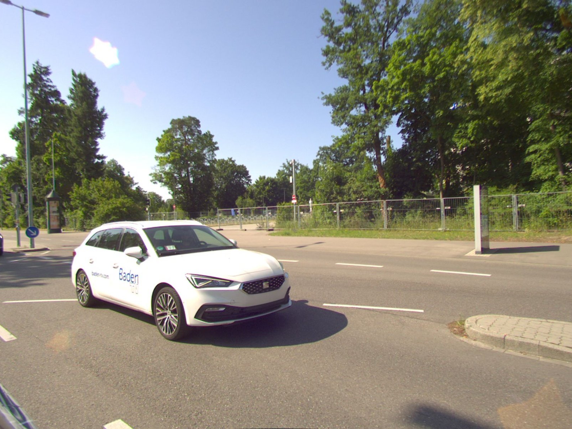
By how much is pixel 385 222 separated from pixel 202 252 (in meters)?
19.0

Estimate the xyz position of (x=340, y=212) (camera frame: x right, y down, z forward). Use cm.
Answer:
(388, -16, 2522)

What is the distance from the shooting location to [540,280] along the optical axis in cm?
818

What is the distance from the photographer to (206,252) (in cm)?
541

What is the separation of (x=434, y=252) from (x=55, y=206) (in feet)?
152

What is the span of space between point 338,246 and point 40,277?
1192 cm

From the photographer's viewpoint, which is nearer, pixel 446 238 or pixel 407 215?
pixel 446 238

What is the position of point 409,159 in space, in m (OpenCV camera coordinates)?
(8.84, -3.84, 25.70)

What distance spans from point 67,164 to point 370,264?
209ft

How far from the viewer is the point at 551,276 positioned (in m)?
8.56

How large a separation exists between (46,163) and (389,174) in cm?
5575

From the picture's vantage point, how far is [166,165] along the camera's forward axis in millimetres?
69360

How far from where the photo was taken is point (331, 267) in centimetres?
1048

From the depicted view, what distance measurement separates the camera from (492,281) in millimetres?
7885

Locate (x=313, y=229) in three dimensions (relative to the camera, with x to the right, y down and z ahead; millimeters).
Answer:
(2058, 1113, 26705)

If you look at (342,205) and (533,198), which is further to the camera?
(342,205)

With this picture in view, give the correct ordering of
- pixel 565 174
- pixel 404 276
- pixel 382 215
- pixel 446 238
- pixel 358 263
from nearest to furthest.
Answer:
pixel 404 276
pixel 358 263
pixel 446 238
pixel 565 174
pixel 382 215

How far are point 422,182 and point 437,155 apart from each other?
239 centimetres

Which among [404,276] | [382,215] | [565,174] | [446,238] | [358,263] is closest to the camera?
[404,276]

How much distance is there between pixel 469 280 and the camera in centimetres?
814

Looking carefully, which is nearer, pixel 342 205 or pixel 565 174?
pixel 565 174

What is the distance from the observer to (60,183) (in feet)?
190

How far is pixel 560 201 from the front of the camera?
18.2 metres
